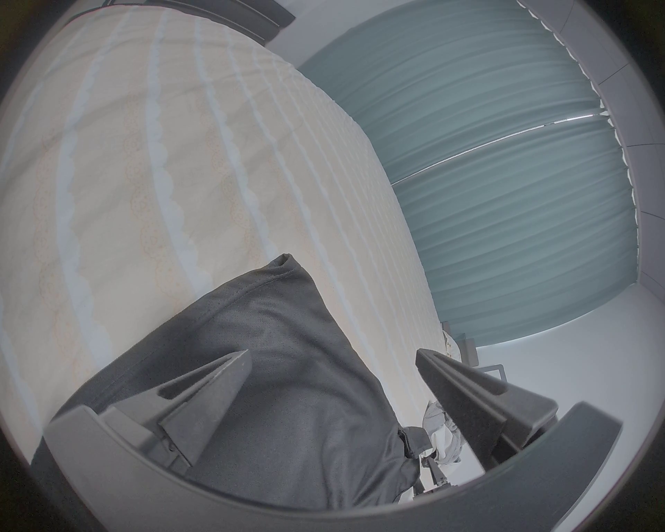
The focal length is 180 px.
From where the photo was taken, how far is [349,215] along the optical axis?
0.353 metres

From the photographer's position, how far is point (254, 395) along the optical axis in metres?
0.112

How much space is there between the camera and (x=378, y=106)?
1138 mm

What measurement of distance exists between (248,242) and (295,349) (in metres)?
0.107

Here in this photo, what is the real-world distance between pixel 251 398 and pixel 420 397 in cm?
54.0

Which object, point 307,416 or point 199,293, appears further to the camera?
point 307,416

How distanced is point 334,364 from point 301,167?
27.7 centimetres

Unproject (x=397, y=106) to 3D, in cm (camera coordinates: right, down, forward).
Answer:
(51.5, -126.3, 108.0)

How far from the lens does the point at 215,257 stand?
12.4 centimetres

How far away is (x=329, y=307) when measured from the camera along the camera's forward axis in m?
0.218

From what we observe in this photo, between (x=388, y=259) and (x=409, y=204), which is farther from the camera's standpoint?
(x=409, y=204)

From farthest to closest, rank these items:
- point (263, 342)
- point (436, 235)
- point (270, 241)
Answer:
point (436, 235) → point (270, 241) → point (263, 342)

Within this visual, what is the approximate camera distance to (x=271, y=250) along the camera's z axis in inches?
6.74

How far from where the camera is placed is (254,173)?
176 mm

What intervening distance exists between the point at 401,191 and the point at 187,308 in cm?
150.3

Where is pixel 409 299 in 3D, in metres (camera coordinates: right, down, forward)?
(0.258, 0.110, 0.566)

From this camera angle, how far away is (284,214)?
0.659ft

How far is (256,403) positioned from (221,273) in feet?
0.340

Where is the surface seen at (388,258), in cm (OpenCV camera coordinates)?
(15.4, -2.1, 48.3)

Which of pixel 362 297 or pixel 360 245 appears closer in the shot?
pixel 362 297

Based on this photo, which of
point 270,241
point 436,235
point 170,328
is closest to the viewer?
point 170,328

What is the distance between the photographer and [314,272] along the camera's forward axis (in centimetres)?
21.6

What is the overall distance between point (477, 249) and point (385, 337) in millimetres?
1363
